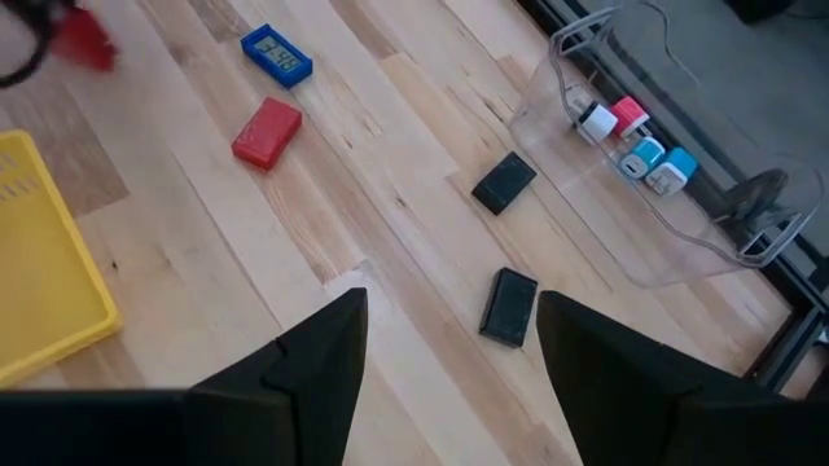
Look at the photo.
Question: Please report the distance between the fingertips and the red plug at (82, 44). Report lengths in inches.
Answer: 15.8

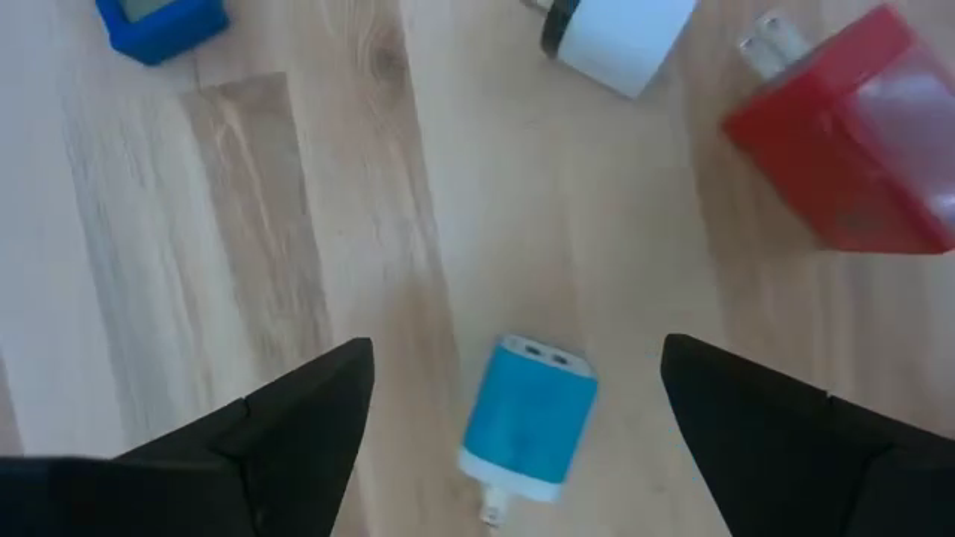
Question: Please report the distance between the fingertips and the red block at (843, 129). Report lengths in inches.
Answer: 3.7

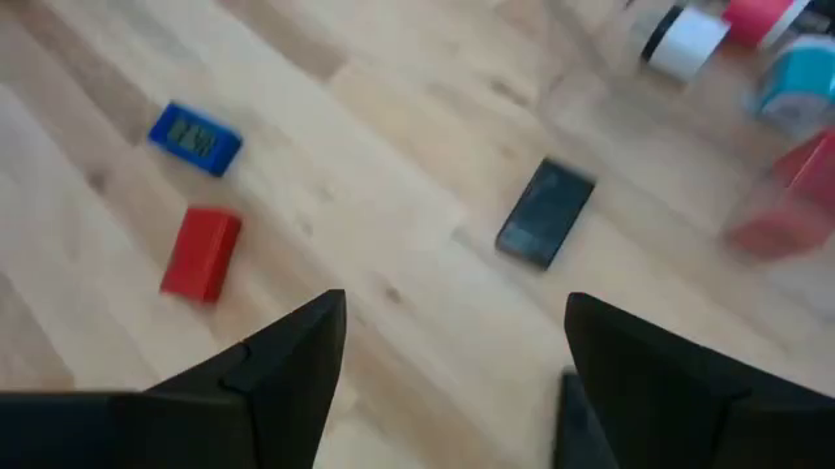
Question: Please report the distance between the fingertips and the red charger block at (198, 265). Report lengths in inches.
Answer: 8.9

